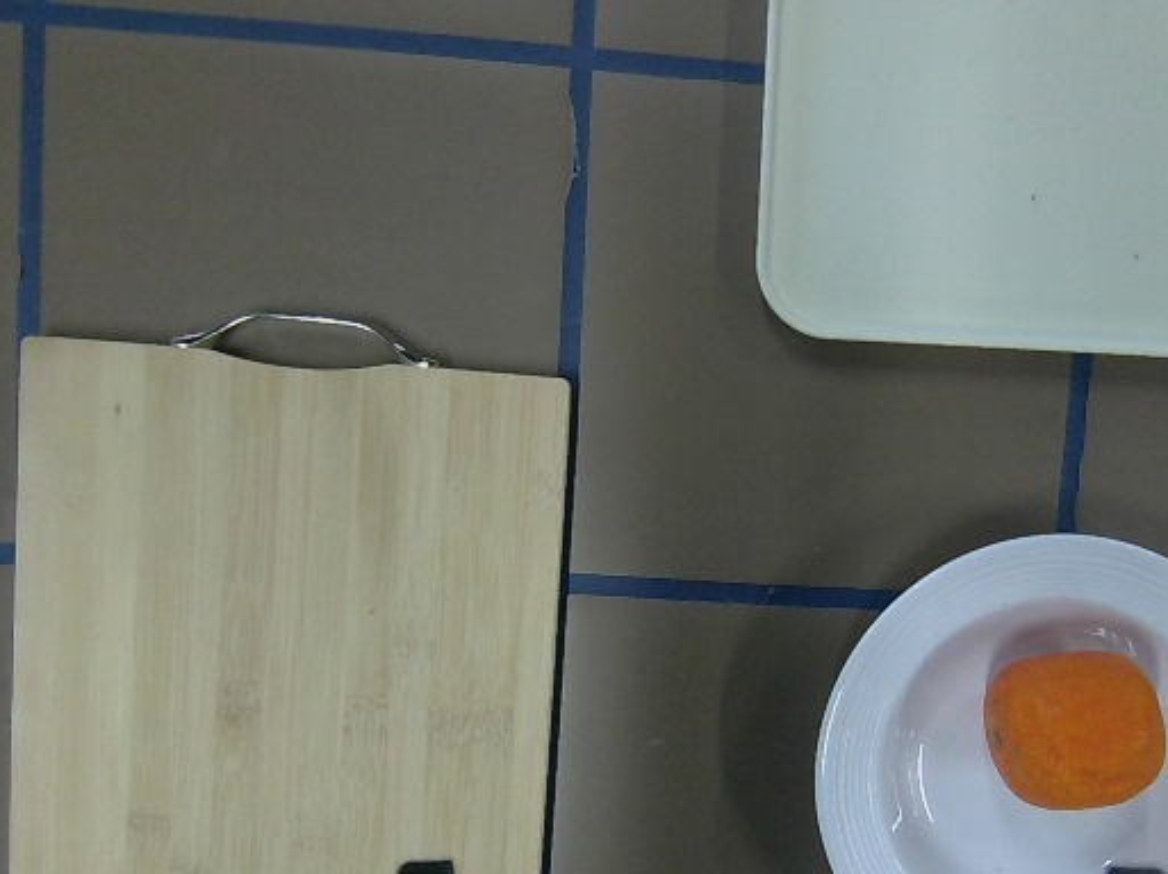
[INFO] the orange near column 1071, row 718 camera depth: 45 cm
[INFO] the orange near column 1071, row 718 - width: 7 cm
